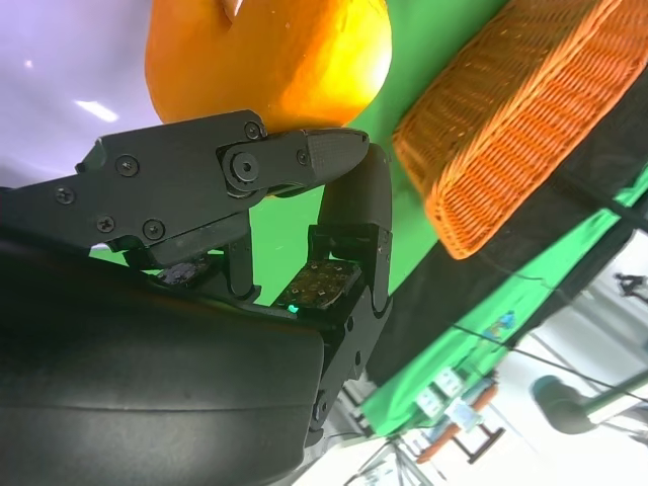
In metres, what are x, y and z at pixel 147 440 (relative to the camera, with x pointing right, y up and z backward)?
(-0.033, -0.037, -0.072)

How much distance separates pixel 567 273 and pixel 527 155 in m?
0.810

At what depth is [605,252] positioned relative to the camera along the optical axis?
45.48 inches

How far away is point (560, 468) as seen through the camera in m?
1.699

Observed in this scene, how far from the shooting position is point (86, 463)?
6.6cm

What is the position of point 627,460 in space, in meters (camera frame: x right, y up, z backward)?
(1.225, -0.897, -1.606)

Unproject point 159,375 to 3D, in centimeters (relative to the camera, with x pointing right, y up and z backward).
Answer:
(-3.2, -2.5, -7.3)

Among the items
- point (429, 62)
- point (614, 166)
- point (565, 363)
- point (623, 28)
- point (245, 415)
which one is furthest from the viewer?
point (565, 363)

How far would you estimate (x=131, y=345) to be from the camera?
0.071m

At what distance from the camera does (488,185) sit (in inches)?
17.12

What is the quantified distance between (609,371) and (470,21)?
189.5 cm

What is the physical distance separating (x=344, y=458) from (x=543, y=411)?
2.624 feet

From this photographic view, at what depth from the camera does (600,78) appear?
0.417 meters

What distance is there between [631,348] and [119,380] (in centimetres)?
183.9

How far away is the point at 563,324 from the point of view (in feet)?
5.827

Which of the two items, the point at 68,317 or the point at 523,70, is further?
the point at 523,70

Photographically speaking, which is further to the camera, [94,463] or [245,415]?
[245,415]

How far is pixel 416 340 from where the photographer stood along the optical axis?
85.3 centimetres

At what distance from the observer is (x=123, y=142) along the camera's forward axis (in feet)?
0.269

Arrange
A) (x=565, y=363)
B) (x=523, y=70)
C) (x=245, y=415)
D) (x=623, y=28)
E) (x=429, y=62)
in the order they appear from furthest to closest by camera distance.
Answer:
(x=565, y=363)
(x=623, y=28)
(x=429, y=62)
(x=523, y=70)
(x=245, y=415)

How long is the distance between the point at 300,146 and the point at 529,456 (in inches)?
84.12

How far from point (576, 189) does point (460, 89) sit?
2.136 ft

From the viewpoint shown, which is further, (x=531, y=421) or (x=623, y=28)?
(x=531, y=421)
